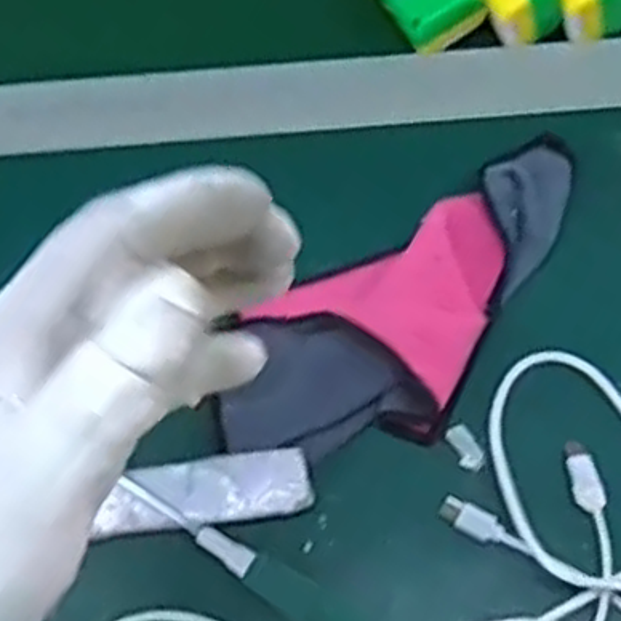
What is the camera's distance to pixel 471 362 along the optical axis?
45.1cm

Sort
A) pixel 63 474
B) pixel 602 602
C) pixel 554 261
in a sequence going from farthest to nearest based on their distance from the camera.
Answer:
pixel 554 261 > pixel 602 602 > pixel 63 474

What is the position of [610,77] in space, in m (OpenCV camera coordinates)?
(0.150, -0.116, 0.510)

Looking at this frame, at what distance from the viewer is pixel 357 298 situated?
448 millimetres

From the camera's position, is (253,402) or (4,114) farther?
(4,114)

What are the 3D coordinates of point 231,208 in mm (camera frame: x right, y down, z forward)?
(-21, -27, 277)

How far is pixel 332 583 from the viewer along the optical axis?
424mm

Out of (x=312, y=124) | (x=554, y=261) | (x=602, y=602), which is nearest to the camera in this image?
(x=602, y=602)

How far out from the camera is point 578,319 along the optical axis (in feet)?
1.500

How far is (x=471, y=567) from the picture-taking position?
421mm

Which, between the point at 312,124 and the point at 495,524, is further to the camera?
the point at 312,124

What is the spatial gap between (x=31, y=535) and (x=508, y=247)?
27.4 cm

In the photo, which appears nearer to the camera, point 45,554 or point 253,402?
point 45,554

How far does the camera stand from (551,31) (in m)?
0.523

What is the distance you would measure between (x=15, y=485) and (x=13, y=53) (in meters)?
0.576

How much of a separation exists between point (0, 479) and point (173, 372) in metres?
0.046

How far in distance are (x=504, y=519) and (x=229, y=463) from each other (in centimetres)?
11.4

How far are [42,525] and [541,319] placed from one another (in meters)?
0.270

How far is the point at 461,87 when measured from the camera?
512mm

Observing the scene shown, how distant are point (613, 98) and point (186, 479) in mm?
274

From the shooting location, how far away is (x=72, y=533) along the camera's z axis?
256 millimetres

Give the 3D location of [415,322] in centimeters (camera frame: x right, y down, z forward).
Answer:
(4.4, 0.5, 43.4)

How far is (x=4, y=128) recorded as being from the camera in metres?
0.539
